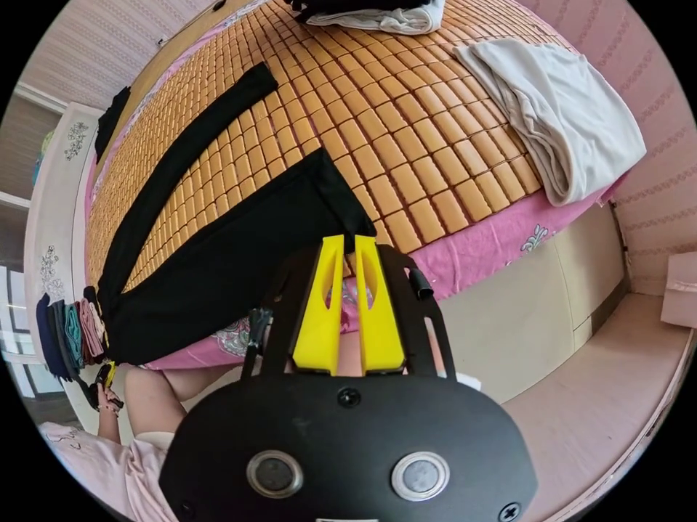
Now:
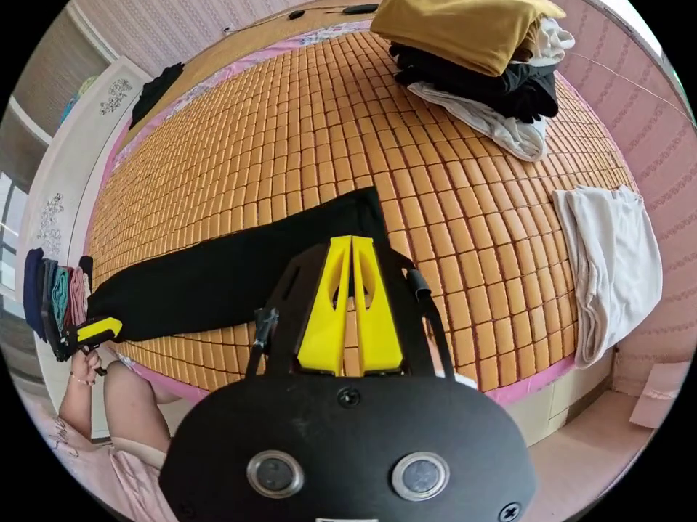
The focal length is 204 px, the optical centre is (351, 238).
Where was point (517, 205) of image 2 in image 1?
[412, 66]
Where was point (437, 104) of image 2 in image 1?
[331, 24]
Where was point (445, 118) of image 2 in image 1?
[339, 31]
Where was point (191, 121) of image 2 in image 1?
[145, 125]
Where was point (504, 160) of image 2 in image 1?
[394, 40]
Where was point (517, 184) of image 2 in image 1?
[411, 52]
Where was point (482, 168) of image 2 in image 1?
[372, 51]
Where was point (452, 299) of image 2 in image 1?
[358, 152]
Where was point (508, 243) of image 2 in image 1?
[408, 94]
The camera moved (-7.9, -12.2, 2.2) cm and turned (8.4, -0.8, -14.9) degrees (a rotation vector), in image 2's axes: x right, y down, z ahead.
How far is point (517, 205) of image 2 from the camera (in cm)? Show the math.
Same point in image 1: (412, 66)
Lens distortion: too large to triangulate
Depth ≈ 20.9 cm
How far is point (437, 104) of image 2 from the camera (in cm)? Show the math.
Same point in image 1: (331, 24)
Lens distortion: too large to triangulate
Depth ≈ 28.2 cm
